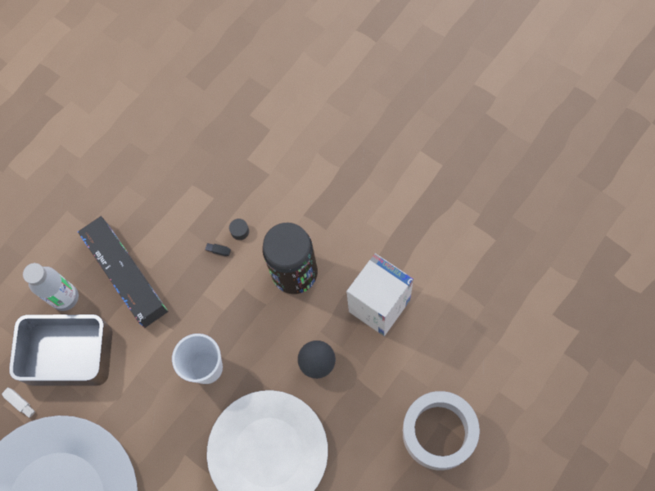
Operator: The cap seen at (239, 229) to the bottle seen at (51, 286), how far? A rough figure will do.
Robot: About 0.3 m, straight-line.
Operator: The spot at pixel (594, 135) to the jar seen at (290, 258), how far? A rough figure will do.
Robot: About 0.6 m, straight-line.
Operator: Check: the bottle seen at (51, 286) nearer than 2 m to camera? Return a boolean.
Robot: true
